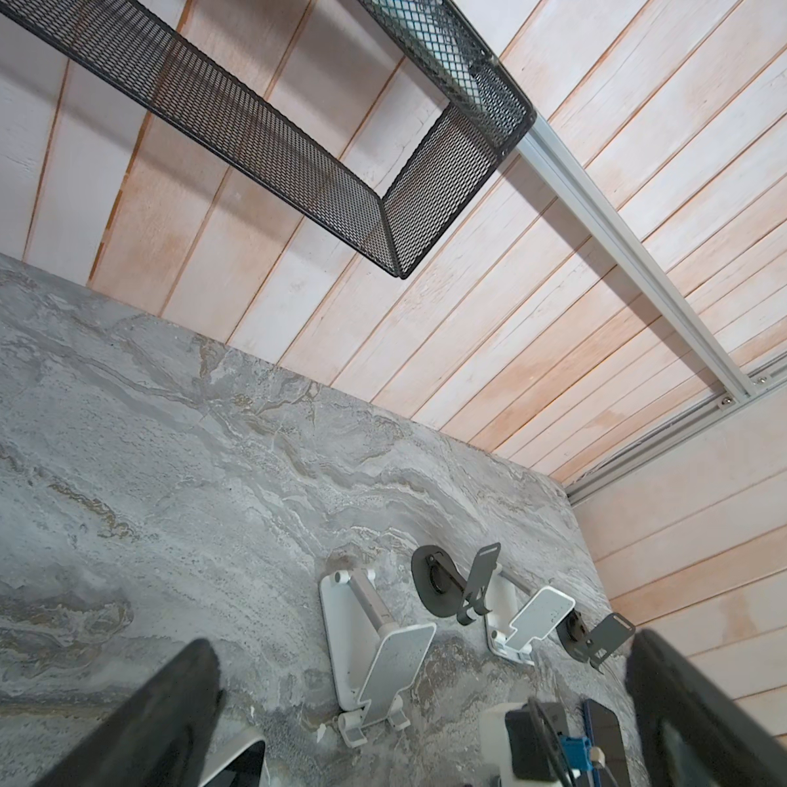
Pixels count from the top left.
Compared with the jaws, the white plastic stand at pixel (380, 648) is off to the left.
Depth-wise, along the approach, the white plastic stand at pixel (380, 648) lies in front of the fingers by 7 inches.
